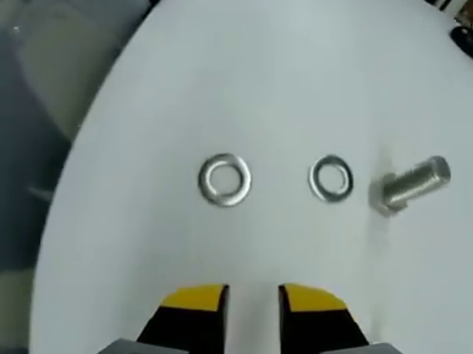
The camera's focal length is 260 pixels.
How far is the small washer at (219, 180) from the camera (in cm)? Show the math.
Physical size ≈ 3.5 cm
Edge pixels: (198, 180), (251, 180)
Size in the image = 251 - 198 = 53 px
Distance = focal length * physical size / size in the image = 260 * 3.5 / 53 = 17.2 cm
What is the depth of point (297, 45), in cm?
22.2
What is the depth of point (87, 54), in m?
0.196
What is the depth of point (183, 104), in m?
0.192
